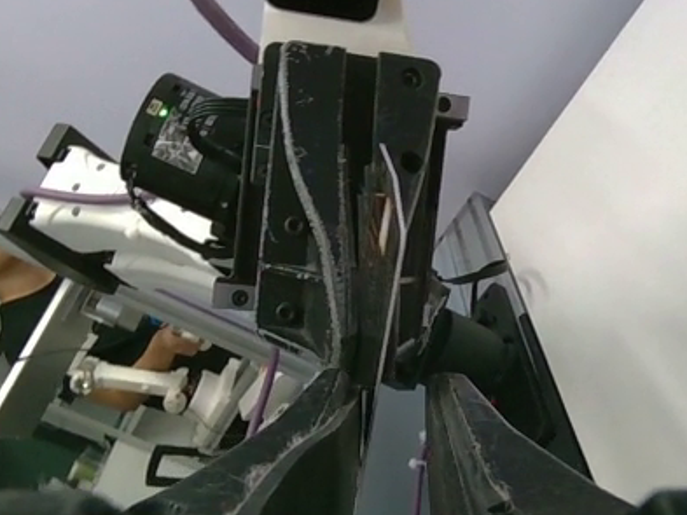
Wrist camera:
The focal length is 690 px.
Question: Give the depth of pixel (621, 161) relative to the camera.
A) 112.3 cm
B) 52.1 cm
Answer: B

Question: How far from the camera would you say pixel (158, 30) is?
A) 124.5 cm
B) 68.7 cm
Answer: B

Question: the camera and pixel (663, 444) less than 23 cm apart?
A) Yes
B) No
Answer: B

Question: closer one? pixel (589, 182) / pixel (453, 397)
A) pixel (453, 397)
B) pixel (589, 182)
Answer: A

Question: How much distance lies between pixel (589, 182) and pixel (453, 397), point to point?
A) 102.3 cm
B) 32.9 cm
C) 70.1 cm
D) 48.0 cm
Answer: D

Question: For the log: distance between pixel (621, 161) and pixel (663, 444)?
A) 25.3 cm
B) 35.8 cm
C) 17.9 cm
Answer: A

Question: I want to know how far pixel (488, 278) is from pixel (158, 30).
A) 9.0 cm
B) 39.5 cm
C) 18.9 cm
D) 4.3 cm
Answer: B

